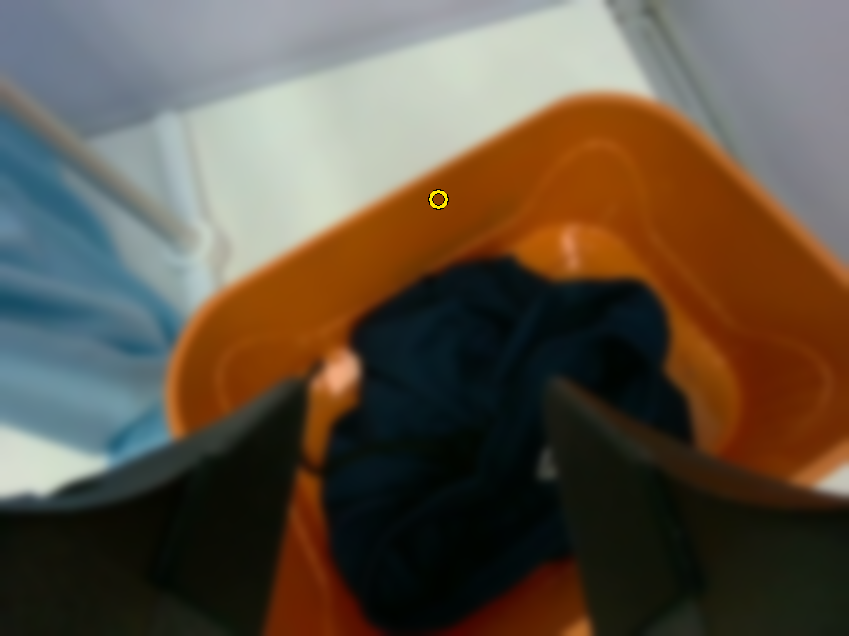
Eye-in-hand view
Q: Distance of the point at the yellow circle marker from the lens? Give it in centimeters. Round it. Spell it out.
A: Thirty-seven centimetres
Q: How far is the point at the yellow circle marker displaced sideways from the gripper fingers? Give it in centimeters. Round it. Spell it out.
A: Right: one centimetre
